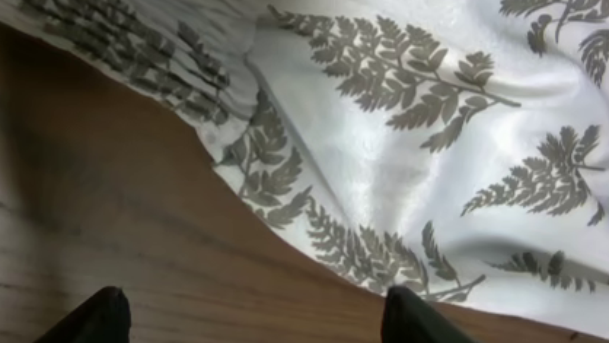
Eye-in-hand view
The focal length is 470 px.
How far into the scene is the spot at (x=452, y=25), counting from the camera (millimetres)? ~157 millimetres.
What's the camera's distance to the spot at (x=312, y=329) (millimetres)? ~209 millimetres.
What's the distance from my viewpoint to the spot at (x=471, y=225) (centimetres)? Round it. ~22 centimetres.
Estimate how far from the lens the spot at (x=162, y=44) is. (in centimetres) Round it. ~13 centimetres.
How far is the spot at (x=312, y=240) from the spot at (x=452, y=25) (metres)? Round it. ~0.08 metres.
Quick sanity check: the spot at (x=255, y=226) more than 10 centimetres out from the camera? Yep.
